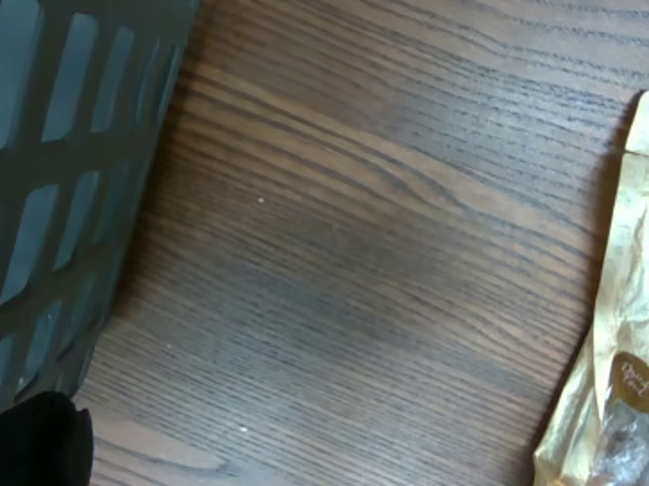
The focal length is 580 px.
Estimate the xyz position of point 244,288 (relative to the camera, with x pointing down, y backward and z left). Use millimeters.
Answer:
(19, -253, 34)

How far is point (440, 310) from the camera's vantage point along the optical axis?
0.802 feet

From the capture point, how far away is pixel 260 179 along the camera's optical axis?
0.791 ft

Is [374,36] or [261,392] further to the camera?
[261,392]

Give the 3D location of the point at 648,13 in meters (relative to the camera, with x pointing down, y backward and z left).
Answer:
(-0.087, -0.209, -0.123)

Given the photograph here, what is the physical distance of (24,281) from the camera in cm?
12.9

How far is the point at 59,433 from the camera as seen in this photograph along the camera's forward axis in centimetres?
9.2

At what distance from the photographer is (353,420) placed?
26.1 centimetres

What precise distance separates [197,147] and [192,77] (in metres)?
0.028

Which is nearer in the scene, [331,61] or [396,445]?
[331,61]

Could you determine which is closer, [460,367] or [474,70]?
[474,70]

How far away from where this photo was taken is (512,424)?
0.828ft

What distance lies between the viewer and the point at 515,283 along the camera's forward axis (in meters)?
0.238

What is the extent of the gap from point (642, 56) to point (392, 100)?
9.8 cm

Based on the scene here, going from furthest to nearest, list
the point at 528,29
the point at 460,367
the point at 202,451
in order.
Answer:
the point at 202,451
the point at 460,367
the point at 528,29

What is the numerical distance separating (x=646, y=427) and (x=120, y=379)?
221 millimetres

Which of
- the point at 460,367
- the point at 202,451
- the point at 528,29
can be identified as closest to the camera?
the point at 528,29

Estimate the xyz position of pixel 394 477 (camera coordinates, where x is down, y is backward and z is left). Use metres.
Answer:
(0.107, -0.265, -0.032)

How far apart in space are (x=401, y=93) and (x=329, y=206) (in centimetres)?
5.4

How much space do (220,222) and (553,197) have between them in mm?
137

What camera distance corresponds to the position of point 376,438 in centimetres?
26.1

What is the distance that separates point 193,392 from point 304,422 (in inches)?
2.03

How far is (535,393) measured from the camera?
0.813 feet
